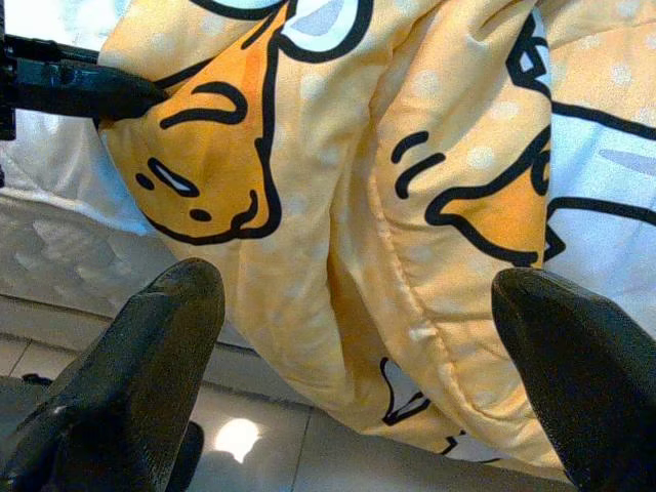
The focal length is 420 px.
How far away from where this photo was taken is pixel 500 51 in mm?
176

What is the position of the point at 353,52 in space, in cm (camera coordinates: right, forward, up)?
(1.1, 16.7, 7.8)

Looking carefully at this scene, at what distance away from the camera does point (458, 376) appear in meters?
0.22

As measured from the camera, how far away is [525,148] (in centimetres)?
18.1

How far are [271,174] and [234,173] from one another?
2.2cm

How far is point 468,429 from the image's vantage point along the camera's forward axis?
23.7 centimetres

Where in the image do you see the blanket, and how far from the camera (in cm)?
(410,205), 19.1 cm

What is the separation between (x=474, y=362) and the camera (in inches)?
8.30

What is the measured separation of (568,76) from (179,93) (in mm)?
197

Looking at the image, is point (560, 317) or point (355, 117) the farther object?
point (355, 117)

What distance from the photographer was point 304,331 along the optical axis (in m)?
0.24

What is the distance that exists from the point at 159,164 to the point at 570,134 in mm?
211

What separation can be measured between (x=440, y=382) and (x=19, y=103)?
0.25m

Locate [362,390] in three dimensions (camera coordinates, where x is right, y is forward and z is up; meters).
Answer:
(0.026, 0.307, -0.109)

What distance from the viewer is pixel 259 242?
0.712ft

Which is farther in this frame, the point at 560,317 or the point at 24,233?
the point at 24,233

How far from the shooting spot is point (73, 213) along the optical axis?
1.041 ft

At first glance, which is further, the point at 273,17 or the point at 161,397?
the point at 273,17
